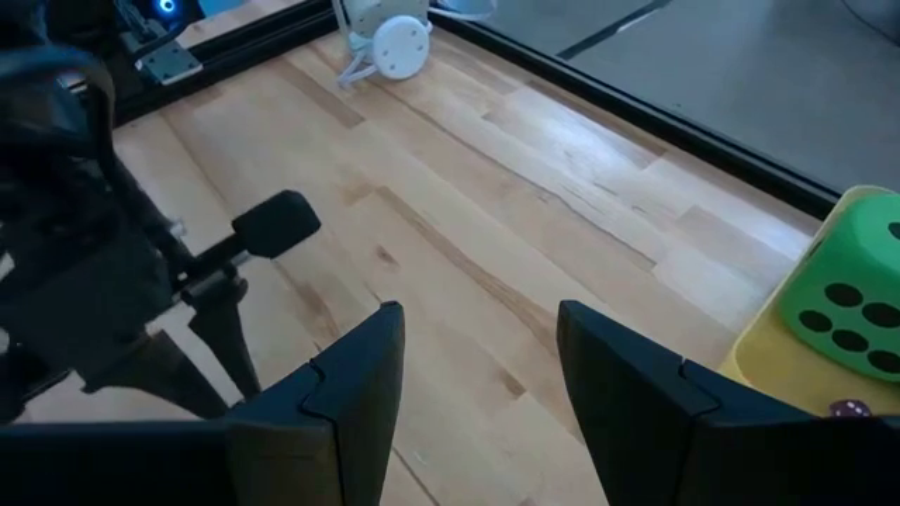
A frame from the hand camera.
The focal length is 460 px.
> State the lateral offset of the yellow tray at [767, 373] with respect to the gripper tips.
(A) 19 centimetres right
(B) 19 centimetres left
(A)
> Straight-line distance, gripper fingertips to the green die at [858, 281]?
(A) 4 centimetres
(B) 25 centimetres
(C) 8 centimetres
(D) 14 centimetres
(B)
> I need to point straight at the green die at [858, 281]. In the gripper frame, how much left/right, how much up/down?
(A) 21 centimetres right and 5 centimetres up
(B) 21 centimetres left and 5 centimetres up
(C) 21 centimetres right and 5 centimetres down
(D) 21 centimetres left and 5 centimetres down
(C)
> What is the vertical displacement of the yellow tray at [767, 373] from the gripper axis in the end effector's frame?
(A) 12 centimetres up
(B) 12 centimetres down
(B)
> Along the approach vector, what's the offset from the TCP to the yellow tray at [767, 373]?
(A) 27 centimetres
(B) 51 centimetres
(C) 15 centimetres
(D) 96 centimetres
(C)
